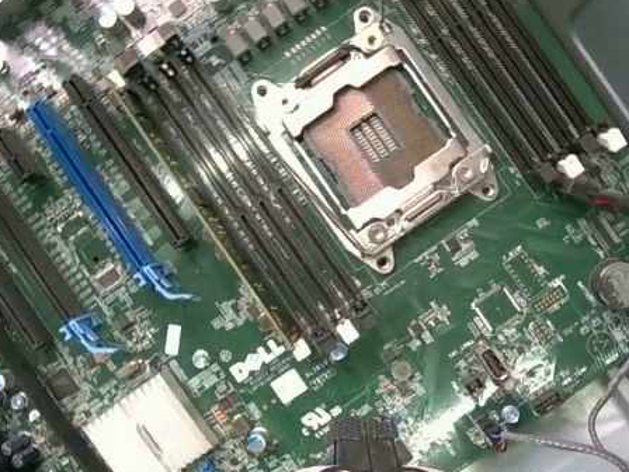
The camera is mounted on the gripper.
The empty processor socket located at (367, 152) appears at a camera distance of 9.7 in.
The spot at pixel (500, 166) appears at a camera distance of 9.6 in.
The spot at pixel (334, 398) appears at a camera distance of 9.7 in.
